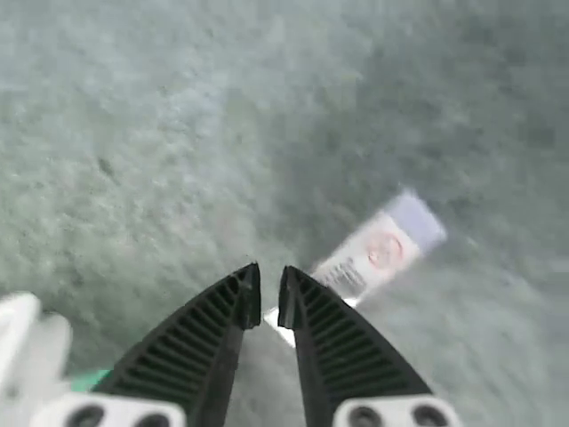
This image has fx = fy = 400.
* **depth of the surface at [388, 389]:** 8.5 cm.
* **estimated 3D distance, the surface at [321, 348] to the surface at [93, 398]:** 5.0 cm.
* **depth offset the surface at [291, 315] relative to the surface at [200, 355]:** 2.8 cm.
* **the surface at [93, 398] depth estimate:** 7.3 cm.
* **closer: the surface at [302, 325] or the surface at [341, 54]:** The surface at [302, 325].
